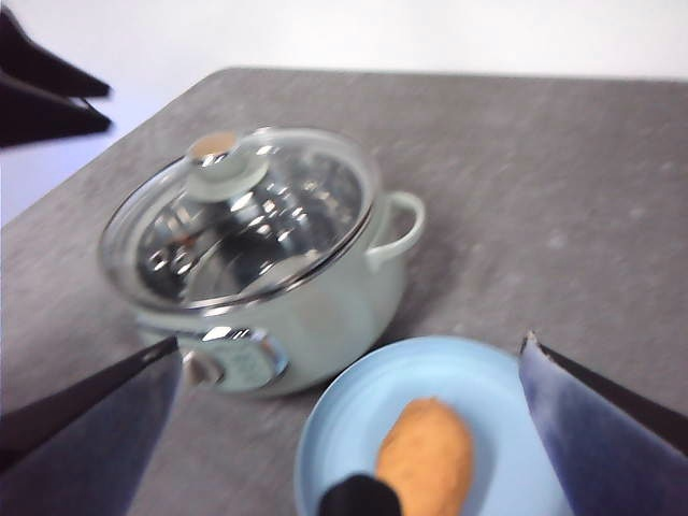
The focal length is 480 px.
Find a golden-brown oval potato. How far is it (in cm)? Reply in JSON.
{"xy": [426, 450], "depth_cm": 31.1}
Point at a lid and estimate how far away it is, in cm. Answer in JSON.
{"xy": [232, 223], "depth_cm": 50.6}
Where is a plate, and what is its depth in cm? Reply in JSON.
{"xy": [471, 375], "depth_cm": 39.8}
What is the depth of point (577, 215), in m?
0.507
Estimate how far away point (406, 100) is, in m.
0.770
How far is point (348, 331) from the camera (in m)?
0.386
